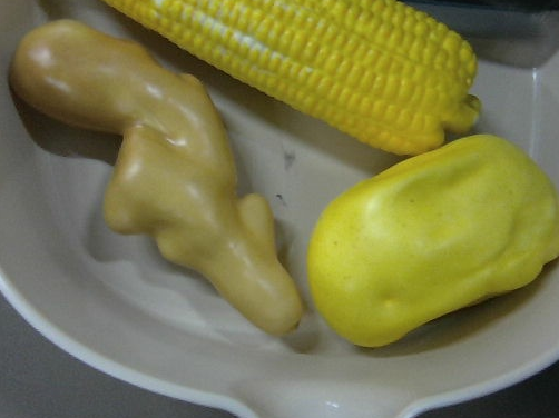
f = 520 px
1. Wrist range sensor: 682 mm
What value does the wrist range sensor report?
682 mm
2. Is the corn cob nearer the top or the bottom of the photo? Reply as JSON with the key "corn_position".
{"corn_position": "top"}
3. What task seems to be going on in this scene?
Imitation food items seem to be being sorted into or out of a pale pan.
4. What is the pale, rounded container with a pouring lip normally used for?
It is normally used for cooking or holding food.
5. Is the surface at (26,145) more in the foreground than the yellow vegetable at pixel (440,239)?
No.
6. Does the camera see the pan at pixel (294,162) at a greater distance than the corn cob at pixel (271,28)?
Yes.
